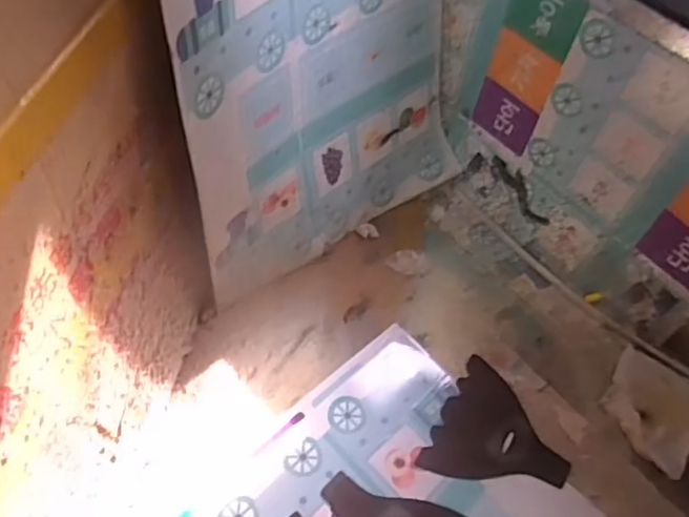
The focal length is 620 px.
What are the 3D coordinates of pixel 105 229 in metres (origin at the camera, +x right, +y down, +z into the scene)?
(-0.182, -0.022, 0.470)

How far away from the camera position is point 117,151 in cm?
45.7

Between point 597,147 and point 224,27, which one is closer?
point 224,27

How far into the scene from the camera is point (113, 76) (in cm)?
42.2

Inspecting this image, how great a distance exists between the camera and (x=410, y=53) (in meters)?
0.704

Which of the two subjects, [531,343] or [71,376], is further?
[531,343]

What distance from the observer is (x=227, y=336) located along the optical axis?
686 mm

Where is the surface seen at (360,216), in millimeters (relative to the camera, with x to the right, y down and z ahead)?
(21, -52, 779)

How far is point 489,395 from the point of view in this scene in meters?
0.666

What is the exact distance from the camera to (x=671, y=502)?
2.018ft

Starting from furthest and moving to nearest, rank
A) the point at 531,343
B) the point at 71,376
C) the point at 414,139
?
the point at 414,139 > the point at 531,343 > the point at 71,376

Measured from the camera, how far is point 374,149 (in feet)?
2.456

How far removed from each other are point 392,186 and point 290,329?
23.4cm

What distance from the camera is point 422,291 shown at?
735mm

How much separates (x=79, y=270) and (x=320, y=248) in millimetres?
346

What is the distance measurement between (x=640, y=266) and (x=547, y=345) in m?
0.133

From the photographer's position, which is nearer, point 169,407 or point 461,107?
point 169,407

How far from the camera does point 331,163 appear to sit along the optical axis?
0.707m

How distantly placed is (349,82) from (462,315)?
295mm

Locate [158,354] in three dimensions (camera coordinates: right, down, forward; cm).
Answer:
(-18.3, 9.4, 60.6)

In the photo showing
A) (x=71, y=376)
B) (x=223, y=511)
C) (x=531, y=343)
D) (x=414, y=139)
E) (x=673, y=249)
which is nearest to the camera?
(x=71, y=376)

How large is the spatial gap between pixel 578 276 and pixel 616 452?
8.14 inches

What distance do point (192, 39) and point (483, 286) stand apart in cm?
44.6
